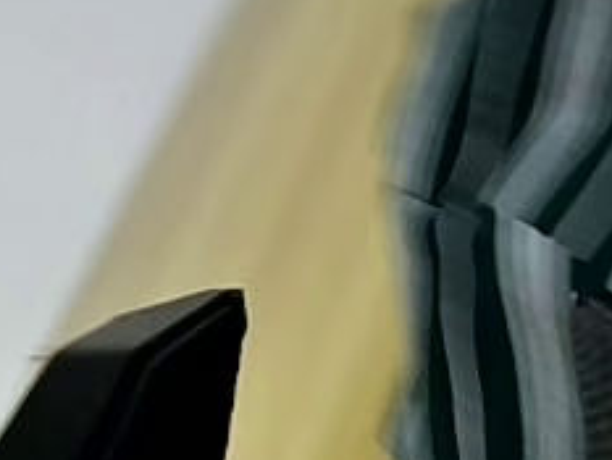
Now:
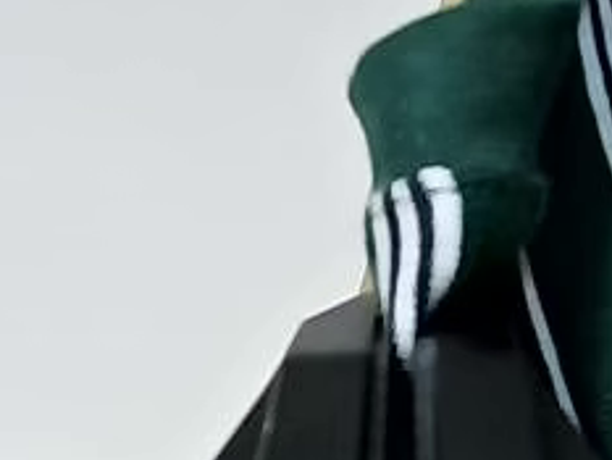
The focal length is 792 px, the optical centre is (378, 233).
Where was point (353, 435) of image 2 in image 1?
on the gripper
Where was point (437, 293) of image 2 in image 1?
moved
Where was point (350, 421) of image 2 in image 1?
on the gripper
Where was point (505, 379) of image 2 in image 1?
on the gripper
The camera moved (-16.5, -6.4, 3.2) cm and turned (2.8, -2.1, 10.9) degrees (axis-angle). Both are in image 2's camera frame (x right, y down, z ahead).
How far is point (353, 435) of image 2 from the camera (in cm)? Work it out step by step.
Match in image 1: it moves with the camera, so can't triangulate
Depth by eye ~ 6.8 cm
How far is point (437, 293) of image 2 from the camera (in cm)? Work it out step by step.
Match in image 1: it moved, so can't triangulate
Depth by eye ~ 8.4 cm
